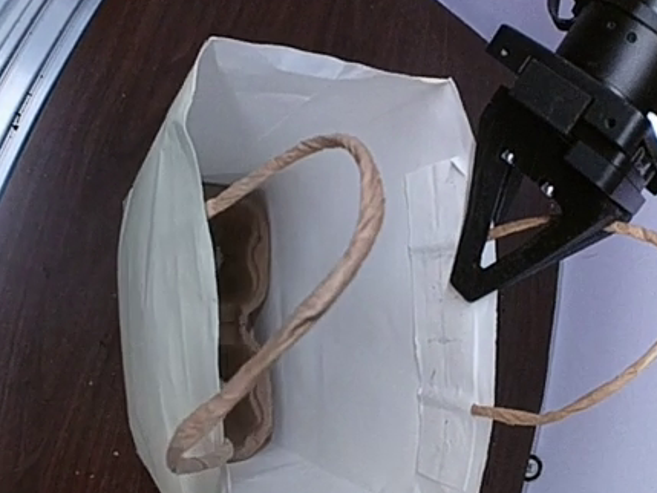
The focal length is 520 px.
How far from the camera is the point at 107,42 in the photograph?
41.6 centimetres

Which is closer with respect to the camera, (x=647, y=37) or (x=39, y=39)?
(x=647, y=37)

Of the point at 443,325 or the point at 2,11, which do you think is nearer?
the point at 443,325

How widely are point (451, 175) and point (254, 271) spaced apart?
0.659ft

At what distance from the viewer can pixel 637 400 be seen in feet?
1.943

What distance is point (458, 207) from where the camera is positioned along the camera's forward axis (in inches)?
8.95

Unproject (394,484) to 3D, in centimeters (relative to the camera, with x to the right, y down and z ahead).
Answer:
(3.6, 12.2, 24.8)

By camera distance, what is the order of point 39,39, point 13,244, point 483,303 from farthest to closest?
point 39,39 > point 13,244 > point 483,303

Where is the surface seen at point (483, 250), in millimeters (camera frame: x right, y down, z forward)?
(65, 1, 214)

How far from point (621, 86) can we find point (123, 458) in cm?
40.8

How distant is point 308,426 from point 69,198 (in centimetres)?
25.6

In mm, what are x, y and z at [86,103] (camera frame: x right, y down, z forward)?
(-203, -124, 398)

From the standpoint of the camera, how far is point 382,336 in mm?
266

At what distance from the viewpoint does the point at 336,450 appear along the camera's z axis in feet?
0.963

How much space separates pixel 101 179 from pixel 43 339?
0.453 ft

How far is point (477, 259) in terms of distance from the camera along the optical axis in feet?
0.701

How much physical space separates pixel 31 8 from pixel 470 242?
41.6 cm

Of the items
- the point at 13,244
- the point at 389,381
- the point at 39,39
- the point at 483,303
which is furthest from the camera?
the point at 39,39

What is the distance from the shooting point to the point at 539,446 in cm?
68.3

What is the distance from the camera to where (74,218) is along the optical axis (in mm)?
380

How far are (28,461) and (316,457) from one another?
22.4cm

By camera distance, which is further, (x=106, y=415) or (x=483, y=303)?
(x=106, y=415)

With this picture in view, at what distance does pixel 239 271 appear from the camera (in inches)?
15.42
